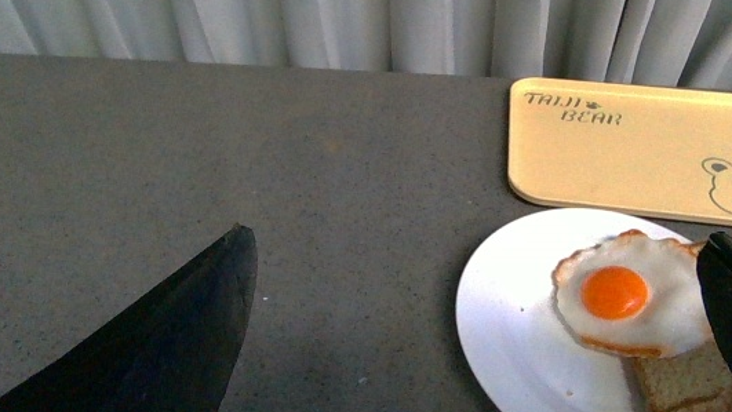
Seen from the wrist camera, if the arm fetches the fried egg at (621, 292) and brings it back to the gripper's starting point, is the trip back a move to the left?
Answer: yes
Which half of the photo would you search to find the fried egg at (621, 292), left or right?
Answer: right
